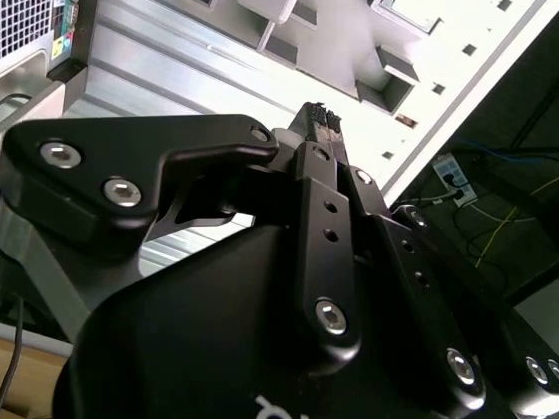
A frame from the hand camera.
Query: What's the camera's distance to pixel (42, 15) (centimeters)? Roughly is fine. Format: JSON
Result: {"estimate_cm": 27}
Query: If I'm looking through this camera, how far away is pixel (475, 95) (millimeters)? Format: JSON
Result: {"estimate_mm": 356}
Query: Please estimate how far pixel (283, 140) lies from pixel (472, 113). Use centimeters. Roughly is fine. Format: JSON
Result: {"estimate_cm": 127}
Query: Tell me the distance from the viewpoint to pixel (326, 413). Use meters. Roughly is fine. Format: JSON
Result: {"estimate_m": 0.06}
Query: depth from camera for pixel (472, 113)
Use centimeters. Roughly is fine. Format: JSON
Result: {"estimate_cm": 122}
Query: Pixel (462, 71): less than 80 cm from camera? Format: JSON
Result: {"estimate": true}
